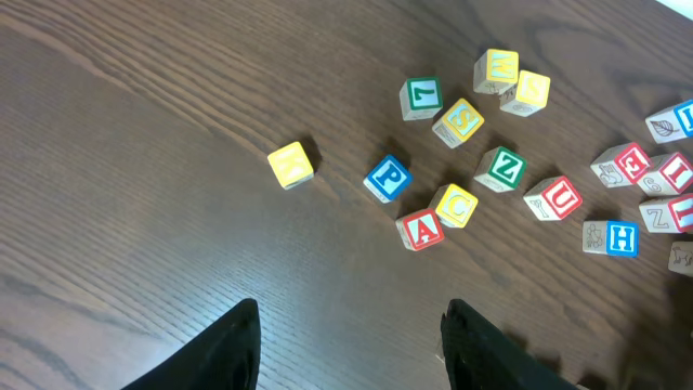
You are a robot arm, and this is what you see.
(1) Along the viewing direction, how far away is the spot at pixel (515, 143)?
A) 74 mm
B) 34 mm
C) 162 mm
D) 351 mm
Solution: D)
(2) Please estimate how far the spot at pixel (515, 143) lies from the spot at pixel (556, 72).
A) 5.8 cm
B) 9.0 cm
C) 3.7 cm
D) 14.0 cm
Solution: B)
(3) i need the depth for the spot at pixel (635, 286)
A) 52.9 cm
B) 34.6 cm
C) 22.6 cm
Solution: B)
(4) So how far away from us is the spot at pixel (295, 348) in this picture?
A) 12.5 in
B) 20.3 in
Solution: A)
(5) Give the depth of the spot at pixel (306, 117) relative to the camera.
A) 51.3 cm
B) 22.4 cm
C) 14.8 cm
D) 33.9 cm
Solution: D)
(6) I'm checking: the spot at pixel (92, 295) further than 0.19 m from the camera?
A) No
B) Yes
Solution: B)
